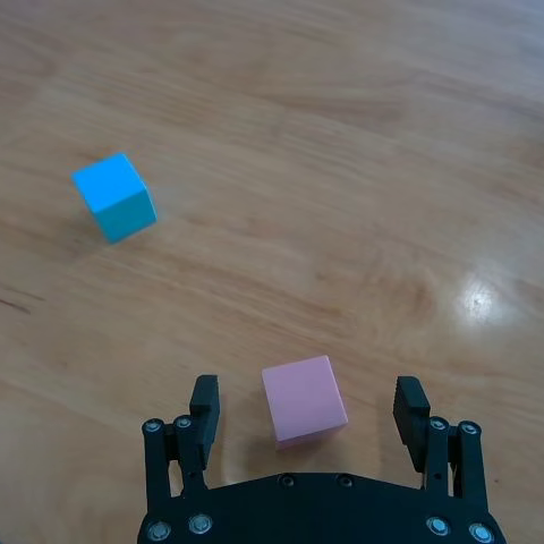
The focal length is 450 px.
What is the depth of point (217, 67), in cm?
32.2
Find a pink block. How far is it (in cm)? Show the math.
Location: (303, 393)
Edges: (296, 363), (313, 438)
Span in pixels = sqrt((313 - 296)^2 + (438 - 363)^2) = 77 px
Actual span ≈ 3.1 cm
Distance from the camera = focal length * actual span / span in pixels = 450 * 3.1 / 77 = 18.1 cm
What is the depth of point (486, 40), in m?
0.35
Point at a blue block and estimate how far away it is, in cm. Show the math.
Location: (115, 192)
Edges: (98, 162), (136, 232)
Span in pixels = sqrt((136 - 98)^2 + (232 - 162)^2) = 80 px
Actual span ≈ 4.2 cm
Distance from the camera = focal length * actual span / span in pixels = 450 * 4.2 / 80 = 23.6 cm
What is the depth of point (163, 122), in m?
0.30
